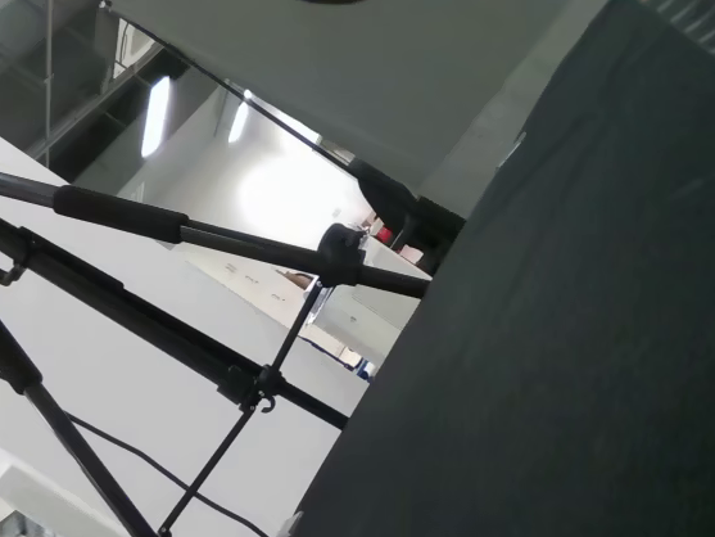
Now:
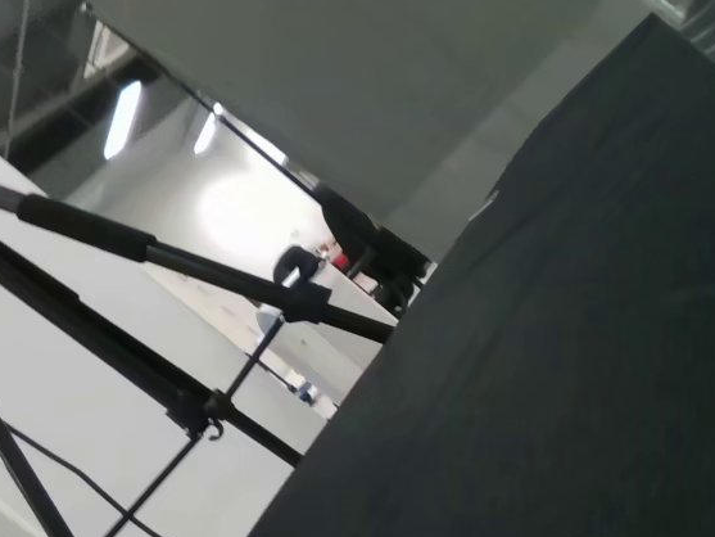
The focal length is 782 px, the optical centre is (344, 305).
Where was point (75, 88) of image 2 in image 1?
[105, 89]
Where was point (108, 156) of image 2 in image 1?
[145, 154]
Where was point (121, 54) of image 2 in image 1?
[147, 50]
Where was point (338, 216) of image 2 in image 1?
[374, 188]
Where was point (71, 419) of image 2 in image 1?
[134, 411]
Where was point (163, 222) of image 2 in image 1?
[204, 213]
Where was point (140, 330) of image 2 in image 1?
[191, 320]
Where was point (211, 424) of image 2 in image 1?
[262, 397]
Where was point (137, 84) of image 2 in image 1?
[166, 79]
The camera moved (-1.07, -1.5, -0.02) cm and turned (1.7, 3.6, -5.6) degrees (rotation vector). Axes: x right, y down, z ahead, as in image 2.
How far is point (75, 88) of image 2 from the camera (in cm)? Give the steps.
In image 1: (105, 89)
Lens distortion: small
Corrected for the turn = (105, 89) rotated by (-1.7, -3.6, 5.6) degrees = (74, 85)
Parallax in y = 85 - 88 = -3 px, too small to triangulate
Depth by eye: about 571.4 cm
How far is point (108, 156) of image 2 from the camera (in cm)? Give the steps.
In image 1: (145, 154)
Lens distortion: small
Corrected for the turn = (145, 154) rotated by (-1.7, -3.6, 5.6) degrees = (108, 154)
Parallax in y = 154 - 156 = -2 px, too small to triangulate
Depth by eye: about 630.3 cm
